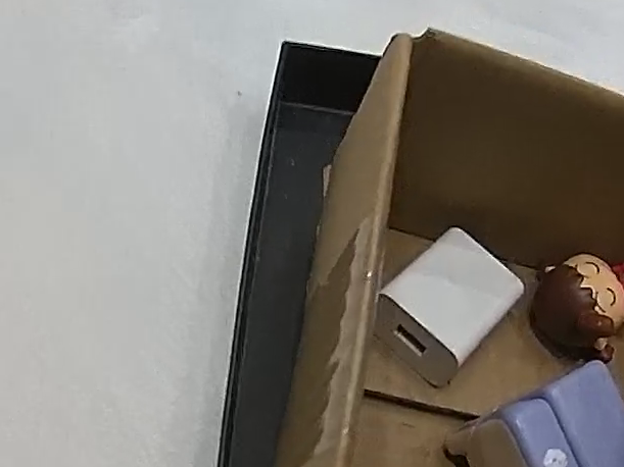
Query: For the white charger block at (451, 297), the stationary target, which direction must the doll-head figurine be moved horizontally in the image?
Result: left
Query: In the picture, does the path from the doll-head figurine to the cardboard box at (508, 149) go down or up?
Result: up
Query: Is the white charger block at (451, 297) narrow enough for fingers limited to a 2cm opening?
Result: no
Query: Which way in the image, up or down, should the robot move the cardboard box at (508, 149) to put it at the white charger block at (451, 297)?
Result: down
